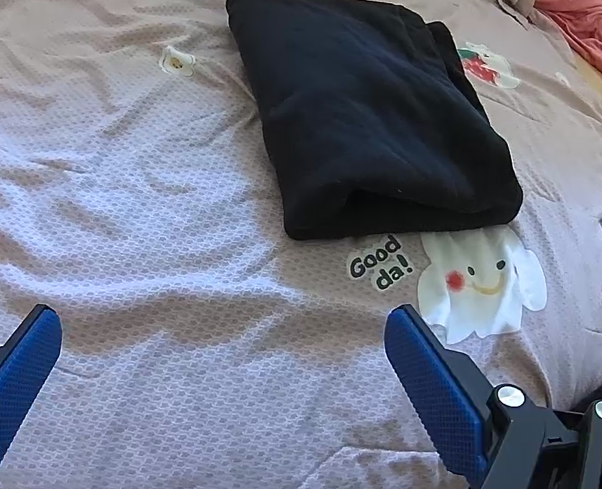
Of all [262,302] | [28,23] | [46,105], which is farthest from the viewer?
[28,23]

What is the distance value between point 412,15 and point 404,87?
0.13 m

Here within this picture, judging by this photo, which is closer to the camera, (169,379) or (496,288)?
(169,379)

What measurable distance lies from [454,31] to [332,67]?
0.31 metres

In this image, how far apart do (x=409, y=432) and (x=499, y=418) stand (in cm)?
15.4

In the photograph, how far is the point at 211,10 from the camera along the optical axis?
339 mm

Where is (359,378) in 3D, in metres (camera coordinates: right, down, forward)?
(0.035, 0.075, 0.214)

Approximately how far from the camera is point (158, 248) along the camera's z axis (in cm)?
21.5

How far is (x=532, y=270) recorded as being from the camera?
11.38 inches

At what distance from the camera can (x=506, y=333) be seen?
0.25 metres

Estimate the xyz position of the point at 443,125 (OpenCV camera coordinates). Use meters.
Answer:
(0.105, -0.080, 0.265)

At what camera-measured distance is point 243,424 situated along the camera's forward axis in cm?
18.6

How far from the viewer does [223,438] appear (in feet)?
0.59

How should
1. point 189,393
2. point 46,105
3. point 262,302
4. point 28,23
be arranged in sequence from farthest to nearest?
point 28,23
point 46,105
point 262,302
point 189,393

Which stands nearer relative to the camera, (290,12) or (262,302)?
(262,302)

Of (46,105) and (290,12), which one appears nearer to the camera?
(46,105)

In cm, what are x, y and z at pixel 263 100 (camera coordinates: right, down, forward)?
(-2.4, -9.8, 26.2)

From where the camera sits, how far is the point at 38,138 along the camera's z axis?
0.23 meters

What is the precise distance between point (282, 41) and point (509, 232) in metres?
0.23

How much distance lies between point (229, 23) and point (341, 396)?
0.31 metres

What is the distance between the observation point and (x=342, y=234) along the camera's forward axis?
249 millimetres

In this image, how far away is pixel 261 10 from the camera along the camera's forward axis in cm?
28.9

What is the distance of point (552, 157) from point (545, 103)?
0.342ft
